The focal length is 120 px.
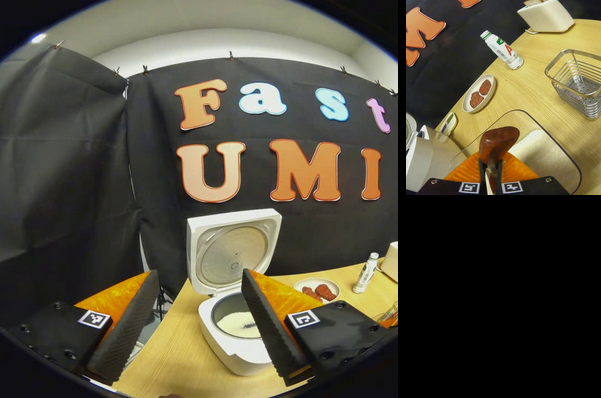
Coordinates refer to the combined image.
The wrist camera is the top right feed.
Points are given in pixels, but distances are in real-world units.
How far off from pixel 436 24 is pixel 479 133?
679 mm

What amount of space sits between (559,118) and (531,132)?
0.227ft

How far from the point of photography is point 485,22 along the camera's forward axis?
0.549 m

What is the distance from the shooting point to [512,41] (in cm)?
67.1

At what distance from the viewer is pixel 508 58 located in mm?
393

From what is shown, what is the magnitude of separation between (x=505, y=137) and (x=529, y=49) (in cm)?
48.2

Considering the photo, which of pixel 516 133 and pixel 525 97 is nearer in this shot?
pixel 516 133

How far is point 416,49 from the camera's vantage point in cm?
48.5

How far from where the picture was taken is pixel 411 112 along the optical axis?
0.696m

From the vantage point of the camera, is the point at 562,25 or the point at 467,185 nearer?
the point at 467,185

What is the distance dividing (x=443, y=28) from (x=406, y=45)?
256 mm

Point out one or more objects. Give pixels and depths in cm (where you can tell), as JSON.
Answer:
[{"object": "rice cooker", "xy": [414, 159], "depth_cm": 15.4}, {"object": "small bottle", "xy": [505, 49], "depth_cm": 36.7}, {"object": "wire chopstick holder", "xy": [580, 84]}, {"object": "wooden spoon", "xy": [497, 142], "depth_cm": 7.1}]

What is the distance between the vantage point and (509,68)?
484 mm

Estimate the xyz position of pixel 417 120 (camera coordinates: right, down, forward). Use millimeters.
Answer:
(-696, 211, 753)

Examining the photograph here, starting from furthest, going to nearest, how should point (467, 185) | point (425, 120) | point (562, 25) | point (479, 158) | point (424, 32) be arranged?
point (425, 120) → point (424, 32) → point (562, 25) → point (479, 158) → point (467, 185)

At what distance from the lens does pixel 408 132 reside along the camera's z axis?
1.129ft

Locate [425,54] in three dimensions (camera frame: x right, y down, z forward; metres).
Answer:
(-0.444, -0.290, 0.532)

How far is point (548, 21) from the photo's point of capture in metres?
0.328
